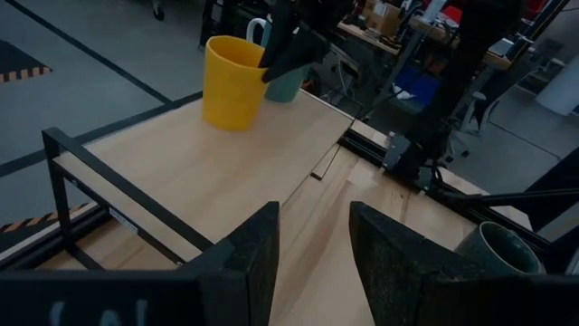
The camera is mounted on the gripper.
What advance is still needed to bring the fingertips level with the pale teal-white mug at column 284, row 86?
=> 0.404 m.
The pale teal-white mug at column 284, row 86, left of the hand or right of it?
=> Left.
